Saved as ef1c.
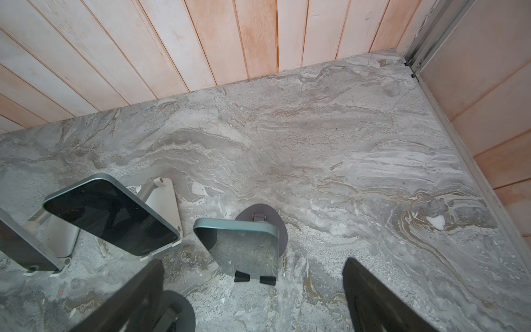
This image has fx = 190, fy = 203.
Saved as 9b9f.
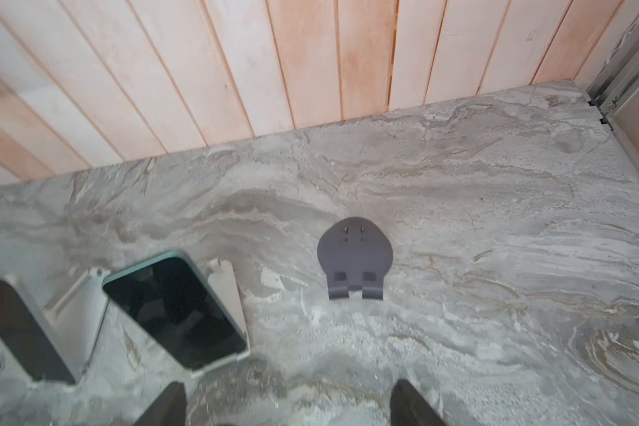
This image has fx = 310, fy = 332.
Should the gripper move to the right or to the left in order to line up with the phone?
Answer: Left.
